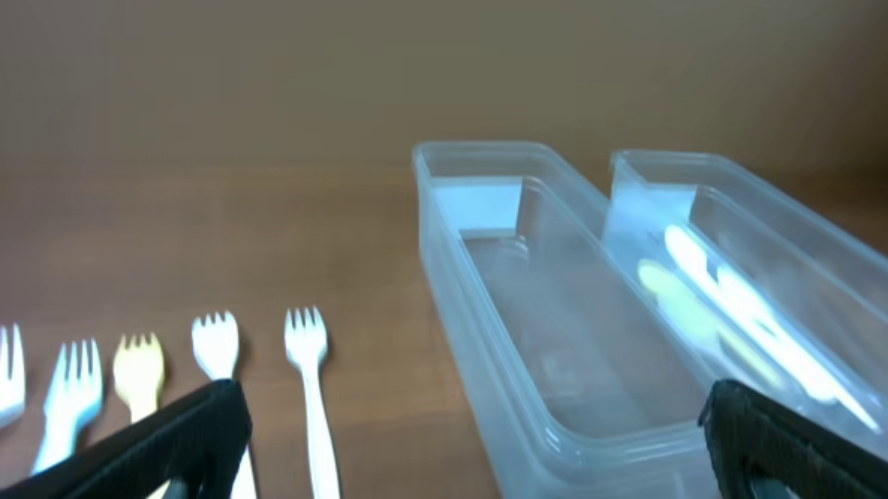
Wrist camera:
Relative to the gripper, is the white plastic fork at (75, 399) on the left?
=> Yep.
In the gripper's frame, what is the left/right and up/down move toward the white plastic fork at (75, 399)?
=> Left by 0.232 metres; down by 0.137 metres.
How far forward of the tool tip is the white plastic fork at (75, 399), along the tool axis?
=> 0.134 metres.
